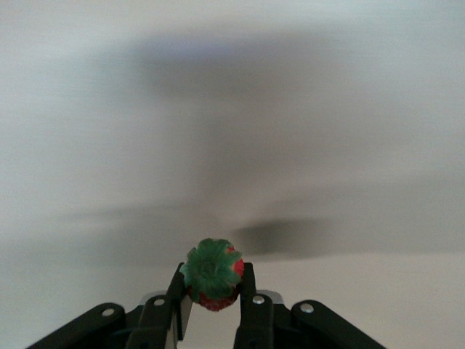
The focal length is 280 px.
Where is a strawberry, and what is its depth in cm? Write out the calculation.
Position in the image: (212, 270)
Edges: (198, 303), (229, 242)
Size in the image = sqrt((229 - 198)^2 + (303 - 242)^2) = 68 px
True size: about 3.2 cm
Distance from the camera = focal length * true size / size in the image = 280 * 3.2 / 68 = 13.2 cm
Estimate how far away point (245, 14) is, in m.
0.12
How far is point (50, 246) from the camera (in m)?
0.22
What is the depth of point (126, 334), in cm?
10.3
